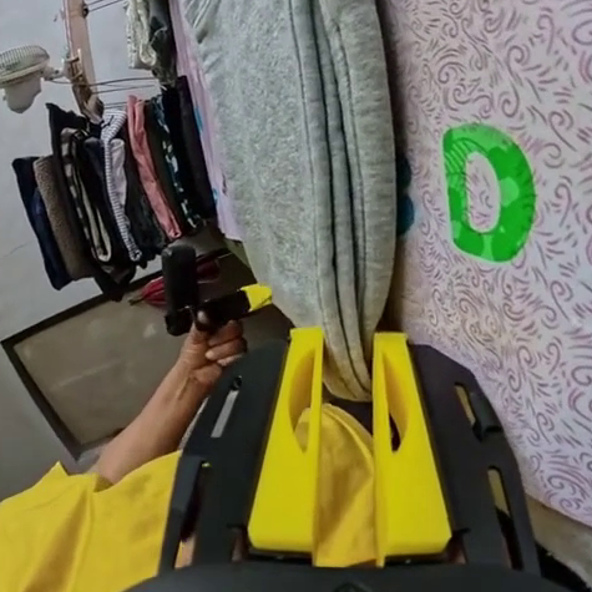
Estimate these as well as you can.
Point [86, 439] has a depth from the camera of 213.9 centimetres.
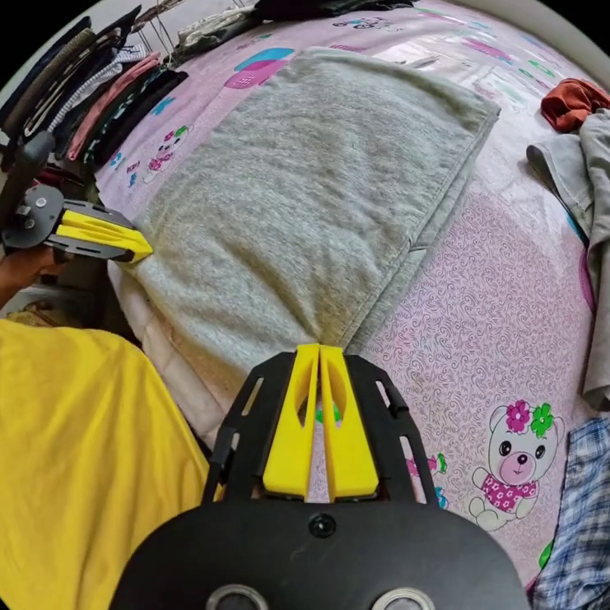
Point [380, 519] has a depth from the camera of 3.6 centimetres.
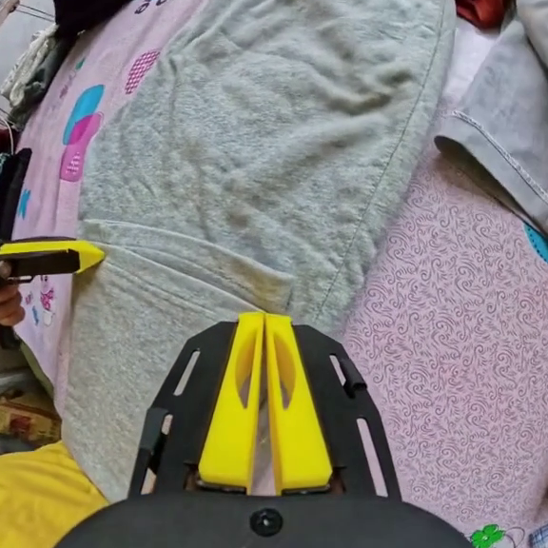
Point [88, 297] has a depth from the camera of 26.7 centimetres.
